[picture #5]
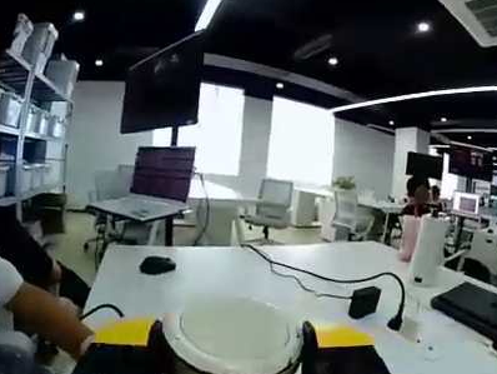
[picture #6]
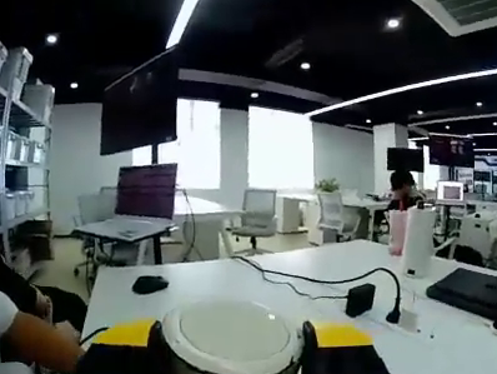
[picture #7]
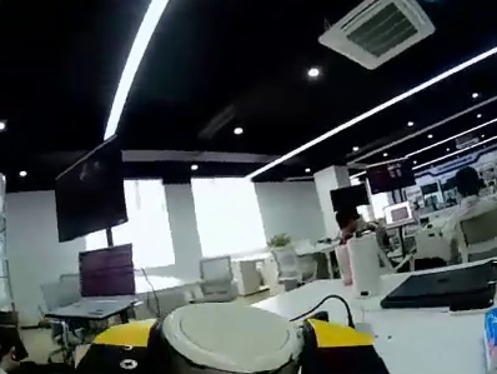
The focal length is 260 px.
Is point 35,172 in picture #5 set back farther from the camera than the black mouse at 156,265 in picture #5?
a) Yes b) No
a) Yes
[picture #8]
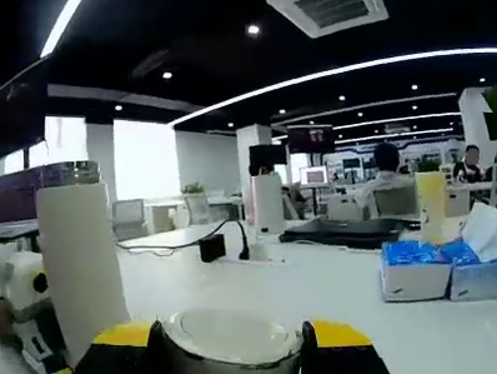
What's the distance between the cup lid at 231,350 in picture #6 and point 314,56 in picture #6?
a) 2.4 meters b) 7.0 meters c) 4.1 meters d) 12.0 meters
c) 4.1 meters
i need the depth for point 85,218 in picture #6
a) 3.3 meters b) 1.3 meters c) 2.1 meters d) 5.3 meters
c) 2.1 meters
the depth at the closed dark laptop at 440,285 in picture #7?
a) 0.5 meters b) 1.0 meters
a) 0.5 meters
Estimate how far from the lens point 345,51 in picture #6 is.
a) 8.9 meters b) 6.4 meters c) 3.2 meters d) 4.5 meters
c) 3.2 meters
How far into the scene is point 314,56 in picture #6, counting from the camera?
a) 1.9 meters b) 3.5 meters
b) 3.5 meters
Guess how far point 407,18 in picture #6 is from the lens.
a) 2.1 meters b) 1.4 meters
a) 2.1 meters
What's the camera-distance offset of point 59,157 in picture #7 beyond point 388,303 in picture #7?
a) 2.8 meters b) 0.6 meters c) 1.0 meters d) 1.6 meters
a) 2.8 meters
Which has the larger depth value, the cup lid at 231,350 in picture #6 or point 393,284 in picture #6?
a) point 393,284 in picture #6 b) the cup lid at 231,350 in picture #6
a) point 393,284 in picture #6
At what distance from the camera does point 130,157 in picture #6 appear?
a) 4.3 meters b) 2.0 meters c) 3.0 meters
a) 4.3 meters
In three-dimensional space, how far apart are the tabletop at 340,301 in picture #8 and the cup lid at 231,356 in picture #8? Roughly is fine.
0.3 meters.
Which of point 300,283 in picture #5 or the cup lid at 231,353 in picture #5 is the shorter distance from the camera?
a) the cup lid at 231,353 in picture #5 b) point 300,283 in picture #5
a) the cup lid at 231,353 in picture #5
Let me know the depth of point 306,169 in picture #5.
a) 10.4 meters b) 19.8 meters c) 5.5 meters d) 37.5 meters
c) 5.5 meters
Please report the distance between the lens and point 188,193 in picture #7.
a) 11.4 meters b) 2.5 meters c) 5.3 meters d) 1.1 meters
c) 5.3 meters
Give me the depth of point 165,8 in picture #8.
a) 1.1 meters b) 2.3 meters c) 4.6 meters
b) 2.3 meters
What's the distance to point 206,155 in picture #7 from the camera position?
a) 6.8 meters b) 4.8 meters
b) 4.8 meters
